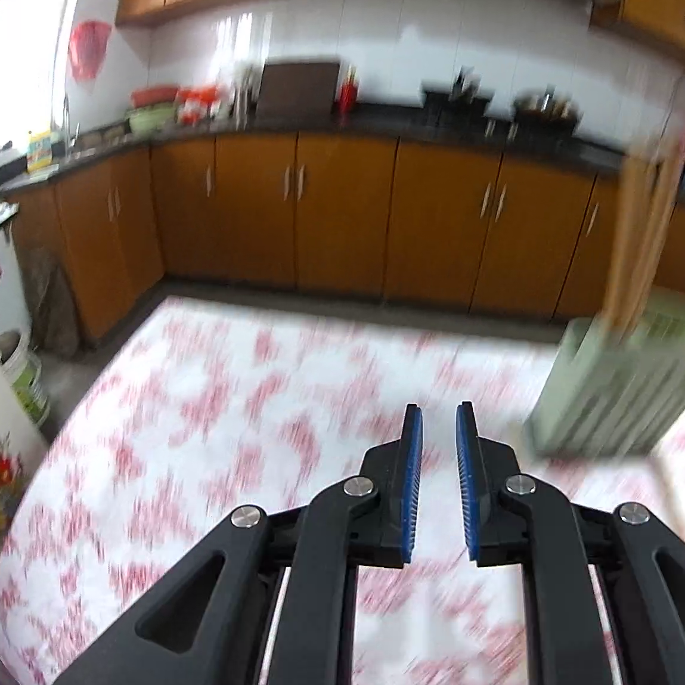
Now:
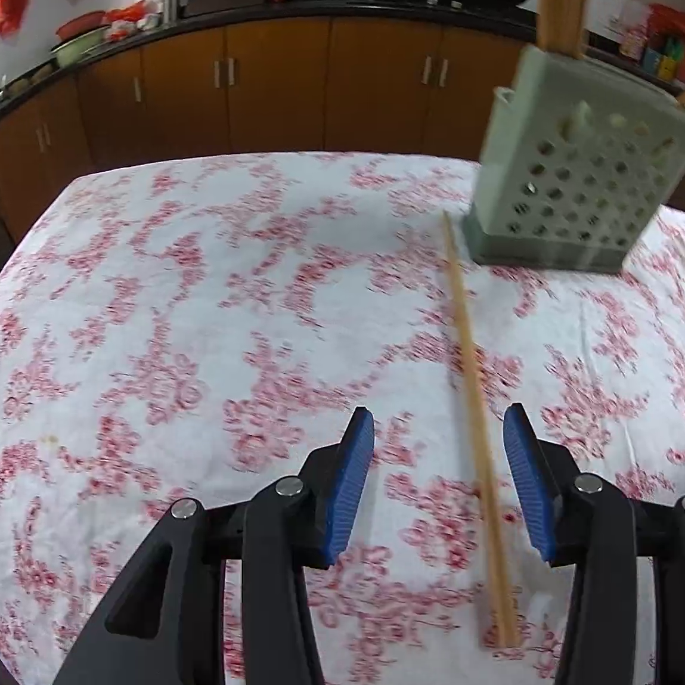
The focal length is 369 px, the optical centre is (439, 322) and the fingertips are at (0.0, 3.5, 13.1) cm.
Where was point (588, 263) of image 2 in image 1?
[624, 452]
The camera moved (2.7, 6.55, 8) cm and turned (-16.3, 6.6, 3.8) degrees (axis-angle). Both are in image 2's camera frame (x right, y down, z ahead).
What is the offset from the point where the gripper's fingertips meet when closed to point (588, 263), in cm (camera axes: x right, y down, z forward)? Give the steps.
In image 1: (624, 452)
Lens distortion: too large to triangulate
Depth by eye ≈ 25.2 cm
Right of the camera ≈ 10.9 cm
Down from the camera ≈ -4.3 cm
Offset = (right, down, depth) − fingertips = (10.9, -4.3, 25.2) − (0.0, 3.5, 13.1) = (10.9, -7.8, 12.1) cm
Would closing now pinch that exact spot? no
